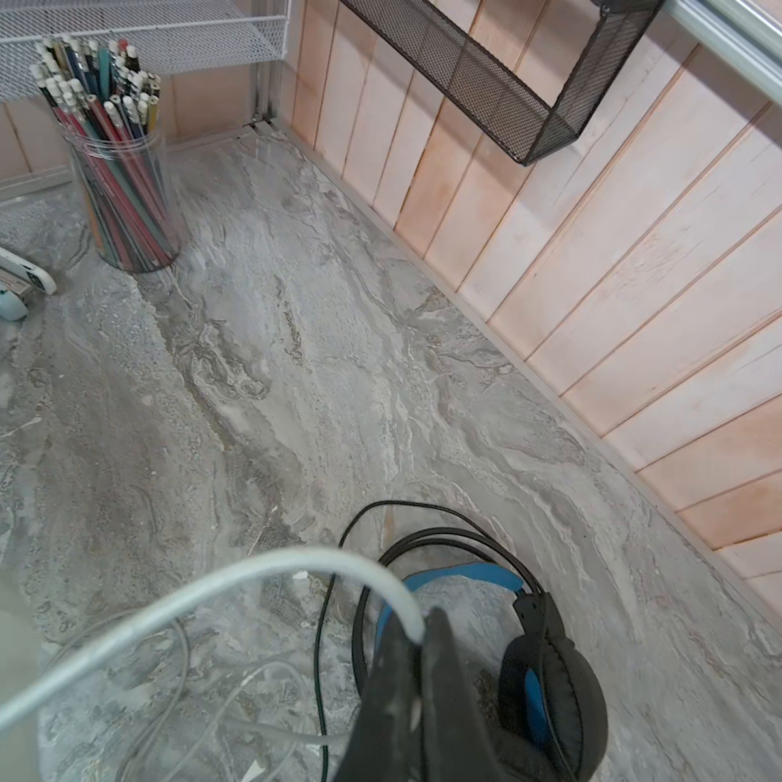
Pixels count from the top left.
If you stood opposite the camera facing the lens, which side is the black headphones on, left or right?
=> left
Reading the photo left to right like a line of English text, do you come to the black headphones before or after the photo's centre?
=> after
